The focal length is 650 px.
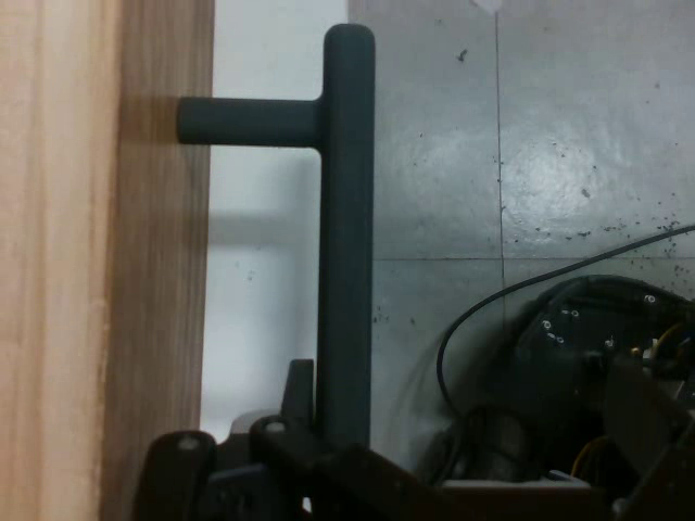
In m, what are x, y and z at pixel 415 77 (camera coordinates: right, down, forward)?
(0.091, -0.247, 0.893)

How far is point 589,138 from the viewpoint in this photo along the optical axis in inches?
34.99

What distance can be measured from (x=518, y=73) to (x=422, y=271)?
302 mm

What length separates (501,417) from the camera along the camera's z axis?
0.690 metres

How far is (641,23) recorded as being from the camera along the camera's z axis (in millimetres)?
912

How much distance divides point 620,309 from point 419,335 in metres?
0.256

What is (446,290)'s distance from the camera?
0.858 meters

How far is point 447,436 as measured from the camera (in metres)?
0.757

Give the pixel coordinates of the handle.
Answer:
(349,216)

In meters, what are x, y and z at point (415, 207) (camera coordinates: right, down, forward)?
(0.089, -0.069, 0.871)

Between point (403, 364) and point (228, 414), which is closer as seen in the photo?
point (228, 414)

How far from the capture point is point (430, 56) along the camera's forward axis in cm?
89.7

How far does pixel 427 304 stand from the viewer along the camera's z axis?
856mm

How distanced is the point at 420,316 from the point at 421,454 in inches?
6.81

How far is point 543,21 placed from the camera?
0.906 meters

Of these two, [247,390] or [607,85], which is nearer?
[247,390]

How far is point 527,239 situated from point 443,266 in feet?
0.383
